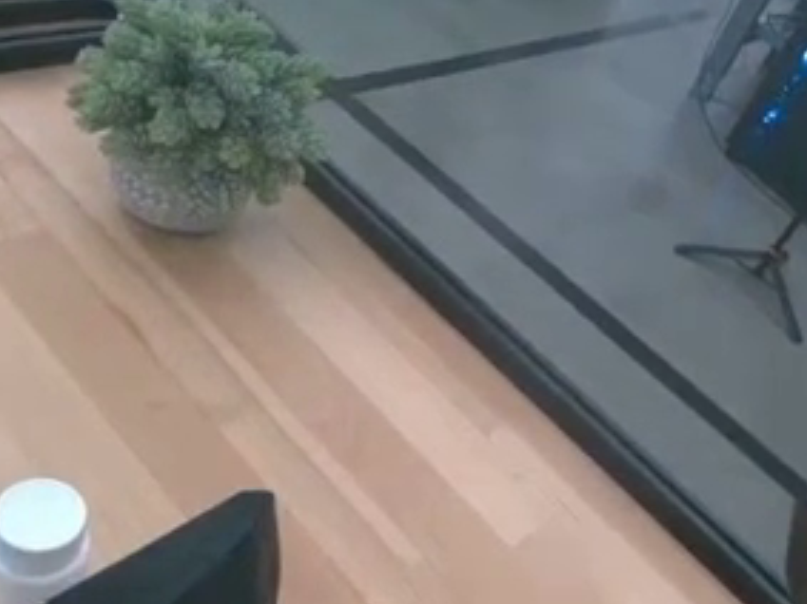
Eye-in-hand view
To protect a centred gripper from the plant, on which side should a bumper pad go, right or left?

left

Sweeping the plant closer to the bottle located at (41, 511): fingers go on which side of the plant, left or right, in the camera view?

right

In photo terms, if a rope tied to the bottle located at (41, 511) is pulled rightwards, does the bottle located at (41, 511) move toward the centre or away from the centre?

toward the centre

